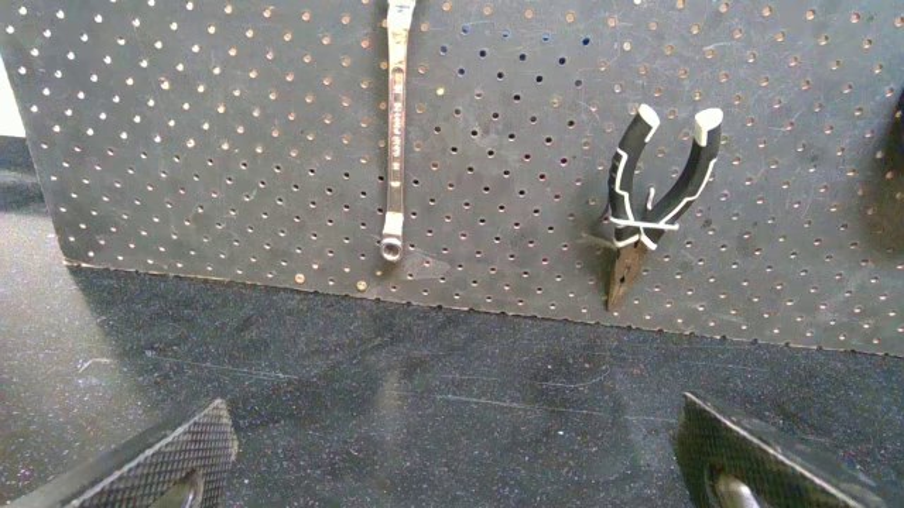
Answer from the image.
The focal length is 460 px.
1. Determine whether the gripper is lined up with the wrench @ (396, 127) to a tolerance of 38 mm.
no
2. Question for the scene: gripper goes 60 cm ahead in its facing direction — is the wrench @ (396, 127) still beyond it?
no
